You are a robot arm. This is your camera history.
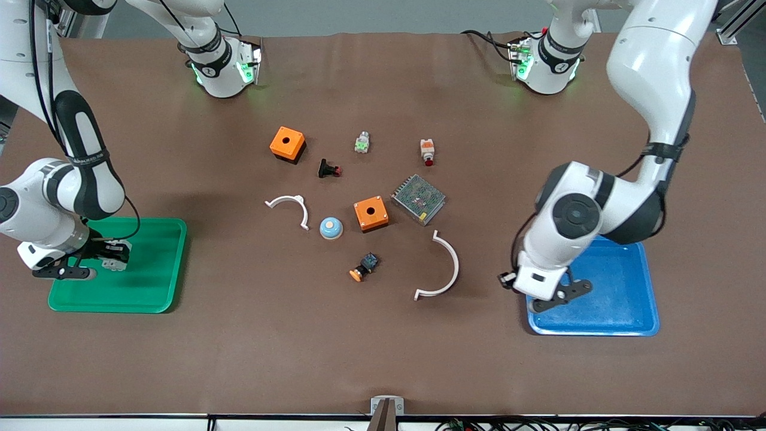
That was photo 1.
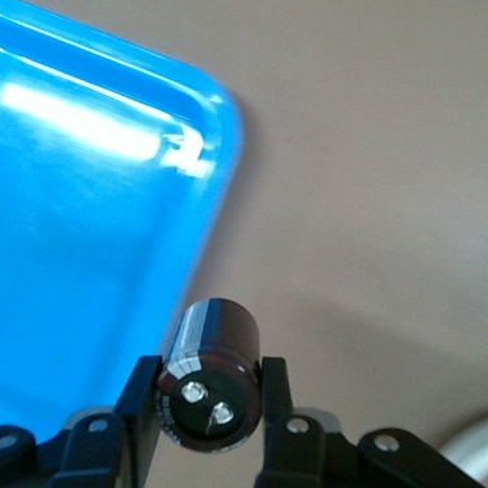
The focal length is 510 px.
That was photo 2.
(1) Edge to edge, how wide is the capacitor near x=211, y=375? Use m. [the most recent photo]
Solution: 0.027 metres
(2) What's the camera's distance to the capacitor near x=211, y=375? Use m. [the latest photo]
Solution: 0.135 metres
